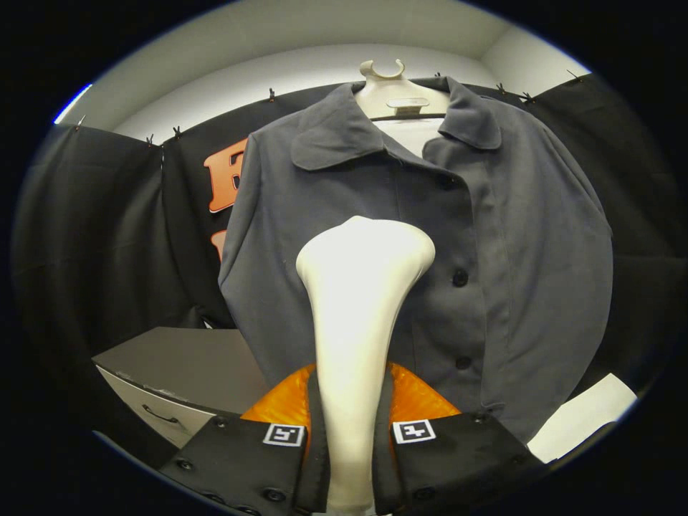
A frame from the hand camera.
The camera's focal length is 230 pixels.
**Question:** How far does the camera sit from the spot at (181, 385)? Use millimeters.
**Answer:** 258 millimetres

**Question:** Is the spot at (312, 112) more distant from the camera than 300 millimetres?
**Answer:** No

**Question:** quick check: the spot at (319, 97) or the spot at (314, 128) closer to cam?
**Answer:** The spot at (314, 128)

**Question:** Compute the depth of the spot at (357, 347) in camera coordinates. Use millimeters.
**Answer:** 104 millimetres

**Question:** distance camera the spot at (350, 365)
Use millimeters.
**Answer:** 99 millimetres

